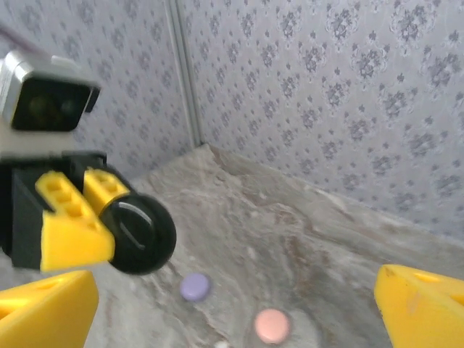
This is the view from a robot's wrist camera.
Query: From the camera's view, to reach the held case at (139, 234), which way must the pink case at (272, 326) travel horizontally?
(A) right
(B) left
Result: B
Query: To drag the held case at (139, 234) across to the pink case at (272, 326), does it go up or down in the image?
(A) up
(B) down
Result: B
Query: What depth direction, closer to the camera or farther from it, takes the pink case at (272, 326) to the held case at (139, 234)?
(A) closer
(B) farther
Result: A
